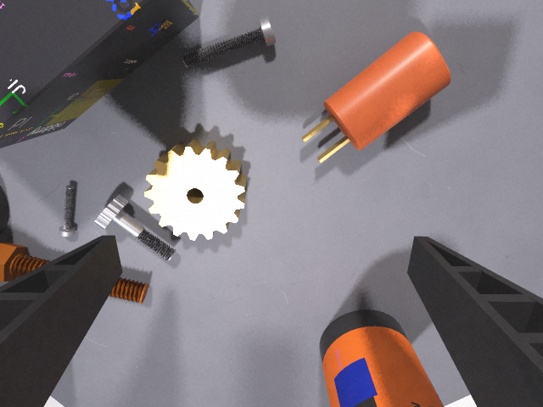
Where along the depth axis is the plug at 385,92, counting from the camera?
about 143 mm
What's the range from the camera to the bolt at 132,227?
about 176 mm
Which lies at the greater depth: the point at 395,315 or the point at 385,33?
the point at 395,315
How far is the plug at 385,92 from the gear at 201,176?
about 89 mm
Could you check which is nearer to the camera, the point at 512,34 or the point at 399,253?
the point at 512,34
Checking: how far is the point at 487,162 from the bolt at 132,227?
about 188 mm
